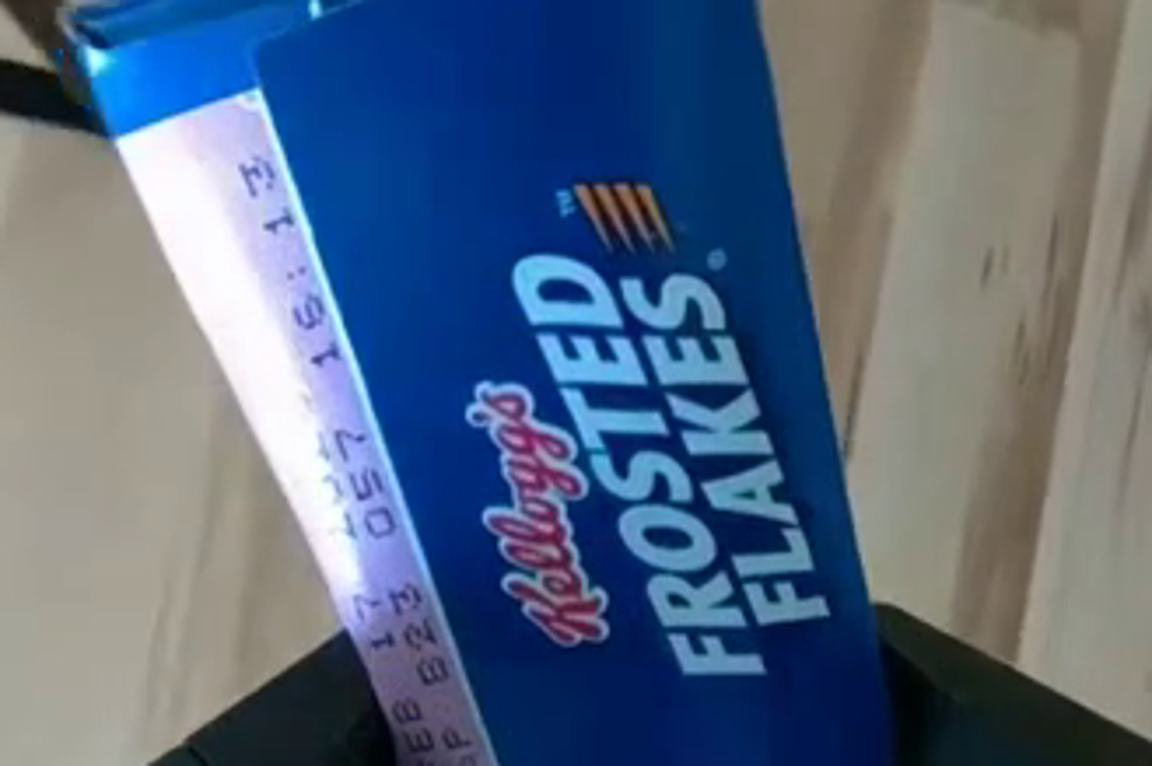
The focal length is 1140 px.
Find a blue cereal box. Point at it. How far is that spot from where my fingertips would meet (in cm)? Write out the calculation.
Where the fingertips would meet: pixel (653, 662), depth ≈ 11.0 cm
Blue cereal box: pixel (442, 124), depth ≈ 7.2 cm
Ahead = object depth − fingertip depth = 7.2 − 11.0 = -3.8 cm
Right of the fingertips ≈ -1.7 cm
Down from the fingertips ≈ -4.1 cm
Total distance = √(ahead² + right² + down²) = √((-3.8)² + (-1.7)² + (-4.1)²) = 5.8 cm
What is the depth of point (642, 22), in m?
0.07
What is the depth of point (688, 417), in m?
0.08
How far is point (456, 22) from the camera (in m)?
0.07
